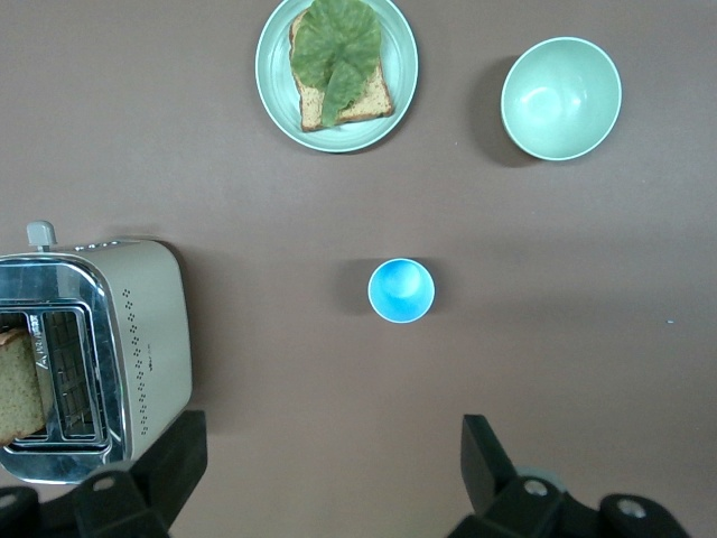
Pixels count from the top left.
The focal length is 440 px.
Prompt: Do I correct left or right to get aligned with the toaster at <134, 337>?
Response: left

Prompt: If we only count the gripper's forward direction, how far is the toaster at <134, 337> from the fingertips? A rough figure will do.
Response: about 0.30 m

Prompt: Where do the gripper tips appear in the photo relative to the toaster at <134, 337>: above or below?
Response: below

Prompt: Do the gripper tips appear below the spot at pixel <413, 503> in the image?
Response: no

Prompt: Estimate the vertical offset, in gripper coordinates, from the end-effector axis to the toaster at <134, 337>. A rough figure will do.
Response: down 0.03 m

